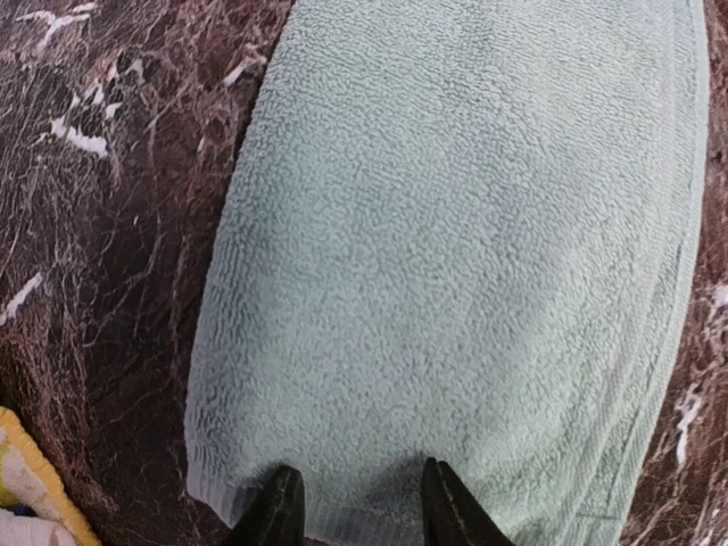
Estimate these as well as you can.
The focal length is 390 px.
[request] Checking: how far is the spot at <221, 264> from my camera right now? Roughly is fine.
[reply] Maybe 4in.
[request] Range to the spot at <379, 447>? Roughly is fine.
[reply] It's about 4in away.
[request] Distance of the spot at <629, 131> from camera < 6in?
[reply] Yes.
[request] How far away does the spot at <552, 364> sit from the point where this was shot? Roughly is fine.
[reply] Roughly 4in from the viewpoint.
